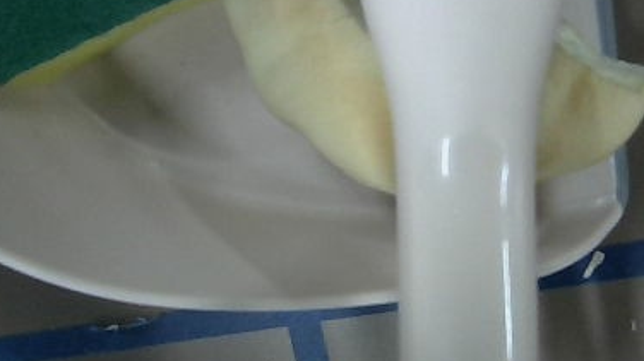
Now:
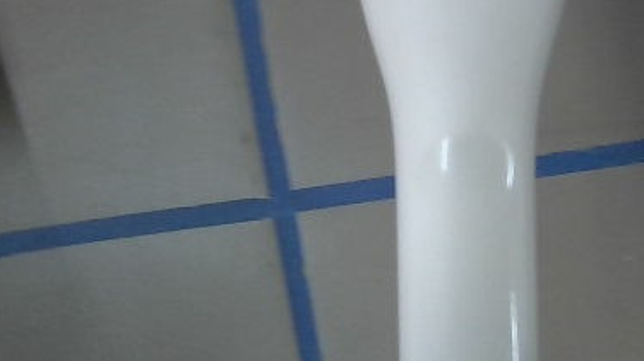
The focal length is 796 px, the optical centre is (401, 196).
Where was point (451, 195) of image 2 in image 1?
moved
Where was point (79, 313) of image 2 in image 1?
out of view
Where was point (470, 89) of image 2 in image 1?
moved
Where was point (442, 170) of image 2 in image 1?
moved
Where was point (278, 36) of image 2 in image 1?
out of view
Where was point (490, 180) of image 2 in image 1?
moved
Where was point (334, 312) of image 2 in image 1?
out of view
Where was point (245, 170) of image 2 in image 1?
out of view
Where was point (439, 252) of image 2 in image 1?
moved
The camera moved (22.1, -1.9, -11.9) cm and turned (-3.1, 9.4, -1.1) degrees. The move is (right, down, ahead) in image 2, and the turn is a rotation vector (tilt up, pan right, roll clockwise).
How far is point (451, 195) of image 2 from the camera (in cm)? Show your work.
Same point in image 1: it moved, so can't triangulate
Estimated depth ~ 12.0 cm
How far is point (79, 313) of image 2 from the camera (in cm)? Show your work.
Same point in image 1: out of view, so can't triangulate
Estimated depth ~ 34.4 cm
